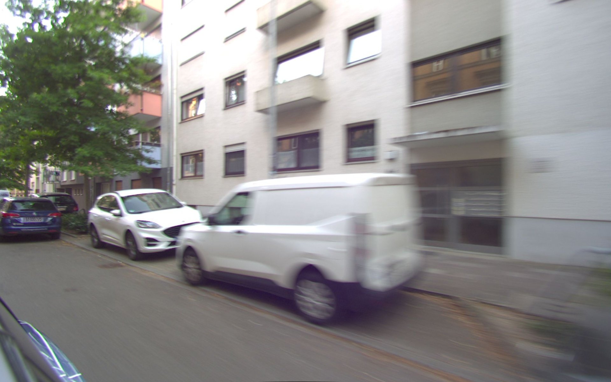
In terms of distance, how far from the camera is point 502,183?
22.0ft

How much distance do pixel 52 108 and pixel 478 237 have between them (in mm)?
13769

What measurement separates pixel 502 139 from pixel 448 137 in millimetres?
1045

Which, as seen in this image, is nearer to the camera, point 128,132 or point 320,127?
point 320,127

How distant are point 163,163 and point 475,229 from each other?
1495 cm

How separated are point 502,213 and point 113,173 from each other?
507 inches

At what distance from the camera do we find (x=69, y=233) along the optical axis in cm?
1205

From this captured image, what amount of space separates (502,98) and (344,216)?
5.44m

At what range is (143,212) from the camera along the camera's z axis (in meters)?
7.77

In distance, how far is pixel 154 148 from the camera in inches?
653

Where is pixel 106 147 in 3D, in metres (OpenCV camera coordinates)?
(-7.70, -1.62, 12.55)

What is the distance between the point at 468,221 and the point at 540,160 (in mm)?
1801

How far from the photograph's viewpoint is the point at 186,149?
49.8ft

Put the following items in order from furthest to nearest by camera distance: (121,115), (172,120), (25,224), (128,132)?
(172,120), (128,132), (121,115), (25,224)

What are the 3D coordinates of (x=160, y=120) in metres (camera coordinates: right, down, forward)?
(-7.43, -3.57, 16.85)

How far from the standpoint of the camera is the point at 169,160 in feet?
52.9

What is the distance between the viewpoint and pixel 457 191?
7096mm

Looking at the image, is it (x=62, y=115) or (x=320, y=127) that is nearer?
(x=320, y=127)

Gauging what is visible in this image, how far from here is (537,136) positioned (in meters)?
6.25

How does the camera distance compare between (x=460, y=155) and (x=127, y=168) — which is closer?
(x=460, y=155)

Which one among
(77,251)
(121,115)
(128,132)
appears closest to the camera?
(77,251)

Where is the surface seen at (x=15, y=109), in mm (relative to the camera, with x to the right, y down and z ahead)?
(-10449, -2843, 11635)

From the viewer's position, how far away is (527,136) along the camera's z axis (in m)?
6.35
